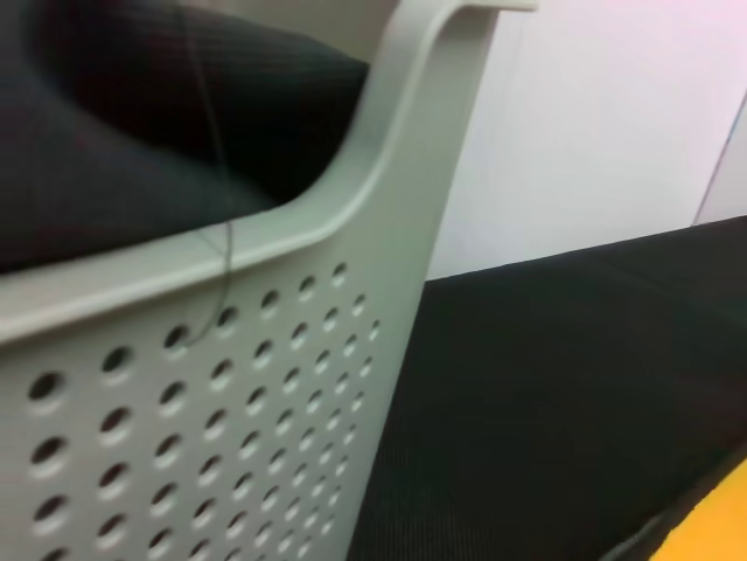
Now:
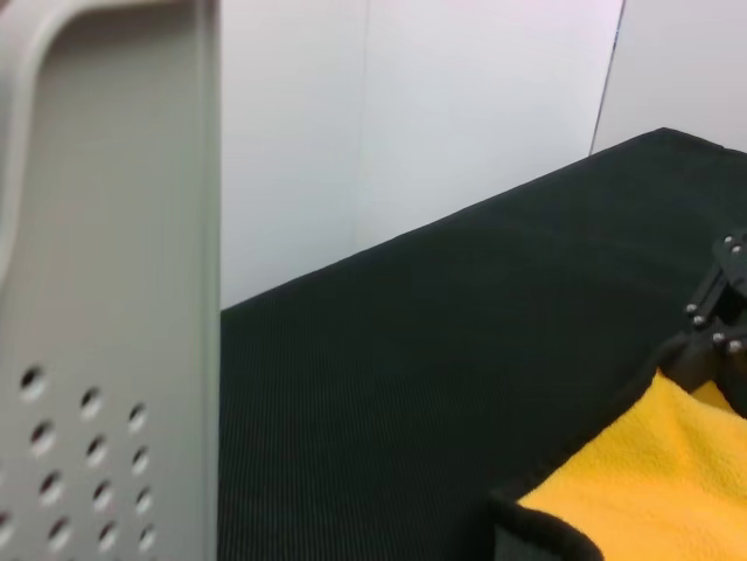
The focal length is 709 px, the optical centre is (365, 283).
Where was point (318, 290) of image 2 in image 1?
[428, 301]
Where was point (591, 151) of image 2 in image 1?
[694, 222]
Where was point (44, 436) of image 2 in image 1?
[333, 318]
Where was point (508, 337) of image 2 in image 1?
[605, 374]
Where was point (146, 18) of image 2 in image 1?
[470, 22]
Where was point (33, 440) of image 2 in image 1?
[327, 318]
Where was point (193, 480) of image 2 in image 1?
[382, 402]
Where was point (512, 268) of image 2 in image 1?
[612, 314]
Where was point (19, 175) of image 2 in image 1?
[403, 113]
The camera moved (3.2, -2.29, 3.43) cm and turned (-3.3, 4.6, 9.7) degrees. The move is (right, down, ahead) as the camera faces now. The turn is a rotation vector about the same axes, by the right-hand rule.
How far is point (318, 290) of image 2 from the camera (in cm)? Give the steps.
Same point in image 1: (428, 301)
Lens distortion: small
Without the rotation = (428, 301) rotated by (3.3, -4.6, -9.7) degrees = (370, 254)
Disparity in x = 370 − 318 = 52 px
Pixels from centre = 370 − 365 = 5 px
Depth = (focal length × move right − pixels from centre × move ahead) / disparity = (709 × 3.2 − 5 × 3.43) / 52 = (2268.8 − 17.15) / 52 = 2251.65 / 52 = 43.3 cm
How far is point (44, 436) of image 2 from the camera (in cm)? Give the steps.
Same point in image 1: (333, 318)
Lens distortion: small
Without the rotation = (333, 318) rotated by (3.3, -4.6, -9.7) degrees = (279, 287)
Disparity in x = 279 − 44 = 235 px
Pixels from centre = 279 − 365 = -86 px
Depth = (focal length × move right − pixels from centre × move ahead) / disparity = (709 × 3.2 − (-86) × 3.43) / 235 = (2268.8 − (-294.98)) / 235 = 2563.78 / 235 = 10.9 cm
